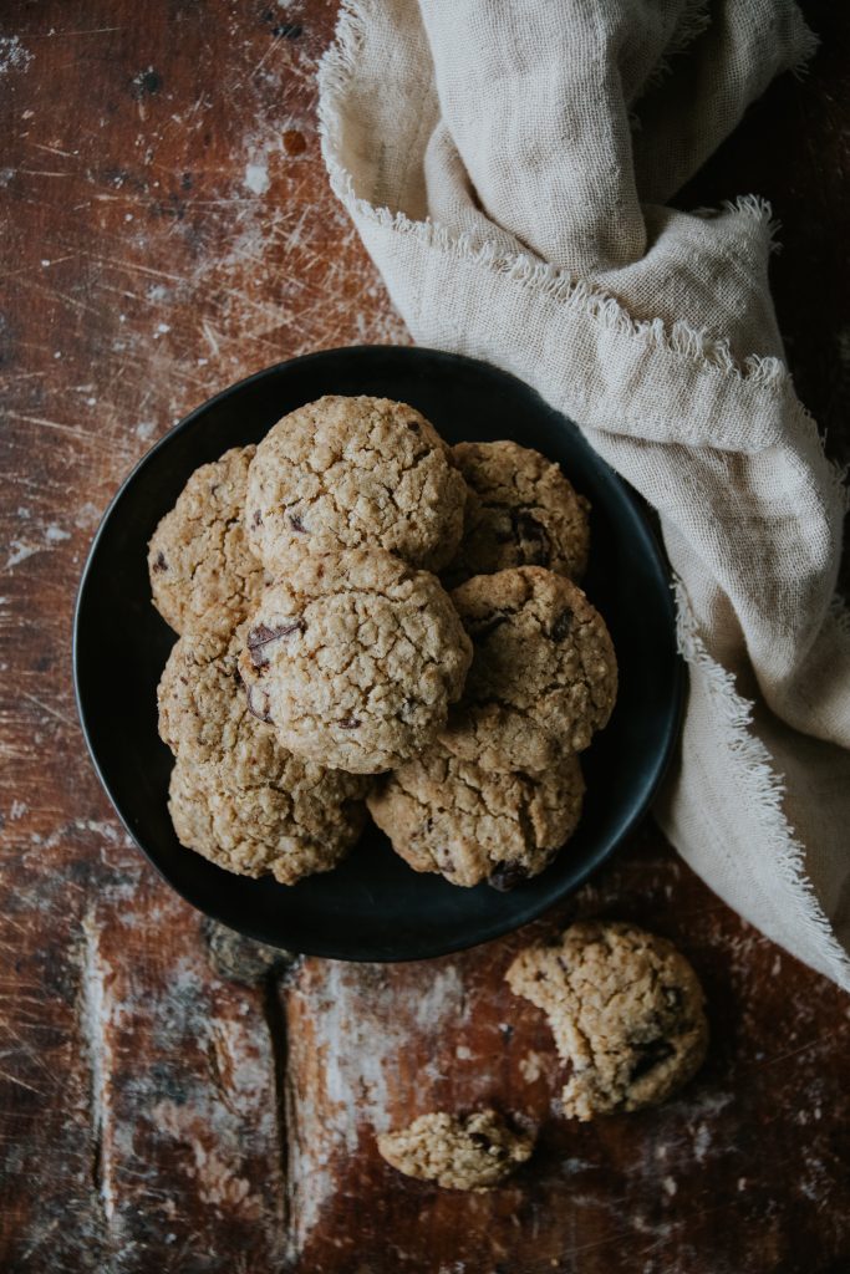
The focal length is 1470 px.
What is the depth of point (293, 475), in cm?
44.9
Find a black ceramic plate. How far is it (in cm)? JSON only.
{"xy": [370, 871], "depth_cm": 51.0}
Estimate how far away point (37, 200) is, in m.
0.553
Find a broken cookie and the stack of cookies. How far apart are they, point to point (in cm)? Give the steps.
Broken cookie: at (458, 1150), depth ~ 53.2 cm
Stack of cookies: at (378, 648), depth ~ 42.0 cm
Gap in the image plane ~ 18.4 cm
Depth gap = 53.2 - 42.0 = 11.2 cm
Distance = sqrt(gap in the image plane**2 + depth gap**2) = sqrt(18.4**2 + 11.2**2) = 21.5 cm
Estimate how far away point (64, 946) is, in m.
0.554
